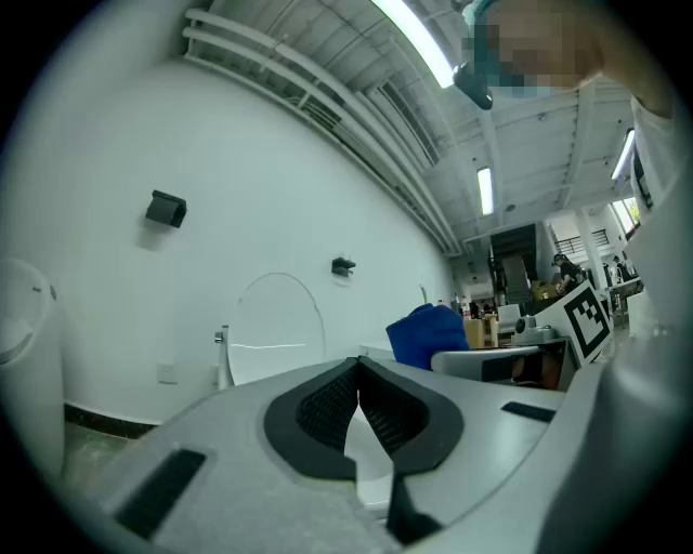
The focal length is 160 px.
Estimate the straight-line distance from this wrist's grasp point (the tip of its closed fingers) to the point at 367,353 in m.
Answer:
0.997

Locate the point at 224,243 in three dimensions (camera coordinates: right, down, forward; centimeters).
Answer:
(-63.5, -16.9, 70.1)

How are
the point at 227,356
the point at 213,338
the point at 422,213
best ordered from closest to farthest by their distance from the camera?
the point at 227,356
the point at 213,338
the point at 422,213

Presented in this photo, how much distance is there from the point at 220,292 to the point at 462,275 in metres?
5.129

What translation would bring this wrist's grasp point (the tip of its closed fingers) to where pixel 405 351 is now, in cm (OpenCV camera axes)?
(5.1, 2.6, 5.2)

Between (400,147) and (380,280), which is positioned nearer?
(380,280)

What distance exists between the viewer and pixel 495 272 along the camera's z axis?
11.245 ft

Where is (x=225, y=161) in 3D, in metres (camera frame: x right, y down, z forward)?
(-0.752, -0.701, 0.723)

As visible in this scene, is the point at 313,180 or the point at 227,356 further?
the point at 313,180

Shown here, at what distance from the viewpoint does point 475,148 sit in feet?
5.522

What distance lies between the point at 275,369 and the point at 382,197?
220.0cm

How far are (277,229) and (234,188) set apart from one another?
359 millimetres

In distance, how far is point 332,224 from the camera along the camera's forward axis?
1277 mm

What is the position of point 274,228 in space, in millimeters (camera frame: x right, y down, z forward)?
(-457, -294, 915)

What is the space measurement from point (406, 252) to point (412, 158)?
1.429 metres

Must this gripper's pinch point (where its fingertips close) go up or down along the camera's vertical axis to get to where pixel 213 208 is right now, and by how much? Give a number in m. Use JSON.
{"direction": "up", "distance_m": 0.416}

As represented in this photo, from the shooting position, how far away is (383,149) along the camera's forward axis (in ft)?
5.812

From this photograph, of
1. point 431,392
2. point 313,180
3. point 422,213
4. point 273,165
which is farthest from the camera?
point 422,213

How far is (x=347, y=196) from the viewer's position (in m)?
1.486

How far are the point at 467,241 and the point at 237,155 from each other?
4.679m

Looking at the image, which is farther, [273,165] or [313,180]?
[313,180]

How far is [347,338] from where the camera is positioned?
116.4 cm

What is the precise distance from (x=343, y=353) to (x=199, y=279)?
987mm

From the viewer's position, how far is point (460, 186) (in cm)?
237.2

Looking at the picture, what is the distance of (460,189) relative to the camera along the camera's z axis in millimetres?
2437

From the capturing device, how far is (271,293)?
0.558 meters

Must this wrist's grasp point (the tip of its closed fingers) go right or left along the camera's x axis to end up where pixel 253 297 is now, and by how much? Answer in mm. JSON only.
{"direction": "left", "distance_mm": 336}
